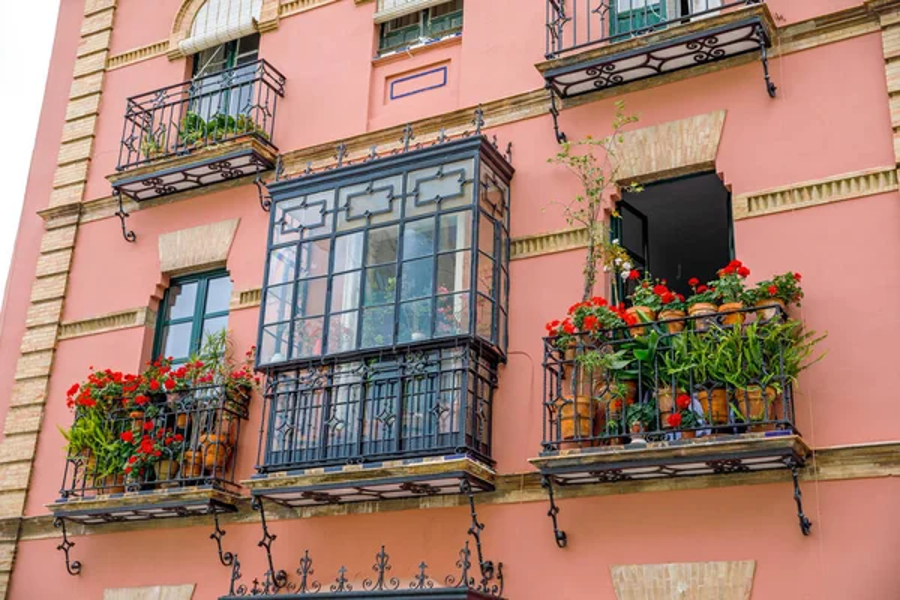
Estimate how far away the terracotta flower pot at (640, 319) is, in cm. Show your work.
Opposite edges: (638, 305), (638, 336)
Actual size: about 23.2 cm
Size in pixels = 336 - 305 = 31 px
Focal length: about 1150 px
Depth = focal length * actual size / size in pixels = 1150 * 23.2 / 31 = 860.6 cm
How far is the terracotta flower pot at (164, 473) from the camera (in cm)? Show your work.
Opposite edges: (166, 459), (166, 487)
Actual size: about 26.1 cm
Size in pixels = 487 - 459 = 28 px
Depth = focal length * actual size / size in pixels = 1150 * 26.1 / 28 = 1072.0 cm
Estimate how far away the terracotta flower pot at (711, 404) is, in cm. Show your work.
Opposite edges: (714, 387), (714, 425)
Actual size: about 26.6 cm
Size in pixels = 425 - 387 = 38 px
Depth = focal length * actual size / size in pixels = 1150 * 26.6 / 38 = 805.0 cm
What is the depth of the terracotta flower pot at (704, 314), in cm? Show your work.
Opposite edges: (687, 311), (716, 311)
Actual size: about 21.3 cm
Size in pixels = 716 - 687 = 29 px
Depth = focal length * actual size / size in pixels = 1150 * 21.3 / 29 = 844.7 cm
